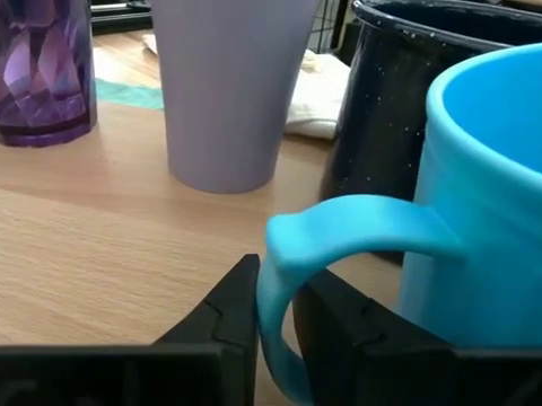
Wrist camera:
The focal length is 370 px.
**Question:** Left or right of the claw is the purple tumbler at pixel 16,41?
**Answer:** left

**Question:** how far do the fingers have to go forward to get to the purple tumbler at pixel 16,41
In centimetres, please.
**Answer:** 8.8

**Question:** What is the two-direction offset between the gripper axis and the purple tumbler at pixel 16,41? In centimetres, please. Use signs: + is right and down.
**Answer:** -11.6, -6.8

